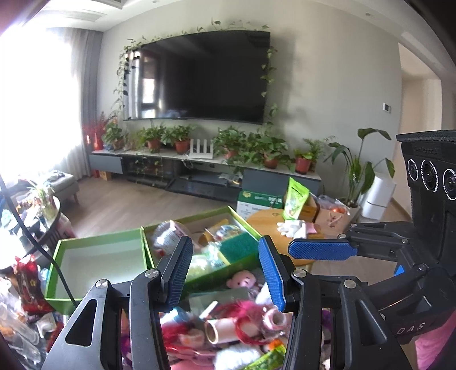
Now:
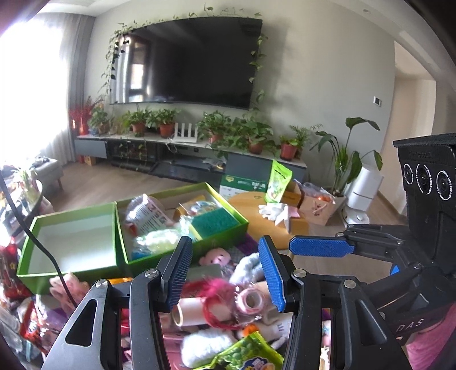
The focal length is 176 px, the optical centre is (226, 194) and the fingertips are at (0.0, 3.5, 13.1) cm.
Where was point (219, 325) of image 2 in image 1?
[249, 341]
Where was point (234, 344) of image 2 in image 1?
[262, 356]
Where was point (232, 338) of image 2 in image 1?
[260, 351]
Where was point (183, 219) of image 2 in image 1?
[211, 246]
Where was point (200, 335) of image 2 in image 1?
[231, 350]
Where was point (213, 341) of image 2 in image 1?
[243, 355]
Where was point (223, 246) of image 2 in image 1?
[248, 269]
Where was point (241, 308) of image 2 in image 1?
[268, 325]
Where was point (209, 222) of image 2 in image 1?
[236, 248]
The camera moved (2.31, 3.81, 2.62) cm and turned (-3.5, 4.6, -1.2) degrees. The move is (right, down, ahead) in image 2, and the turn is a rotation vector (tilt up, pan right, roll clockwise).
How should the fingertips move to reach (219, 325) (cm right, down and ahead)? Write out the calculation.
In image 1: (249, 341)
Lens distortion: too large to triangulate
Depth ~ 17.5 cm
Right of the camera ~ -0.9 cm
Down from the camera ~ 16.3 cm
Offset = (right, down, depth) - fingertips = (-0.9, 16.3, 17.5) - (0.0, 3.5, 13.1) = (-0.9, 12.8, 4.4) cm
Between the fingers? no
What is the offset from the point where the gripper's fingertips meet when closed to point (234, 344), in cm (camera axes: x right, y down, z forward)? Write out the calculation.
In image 1: (262, 356)
Lens distortion: too large to triangulate
Depth ~ 16.7 cm
Right of the camera ~ 1.0 cm
Down from the camera ~ 19.5 cm
Offset = (right, down, depth) - fingertips = (1.0, 19.5, 16.7) - (0.0, 3.5, 13.1) = (1.0, 16.0, 3.6) cm
Between the fingers? no
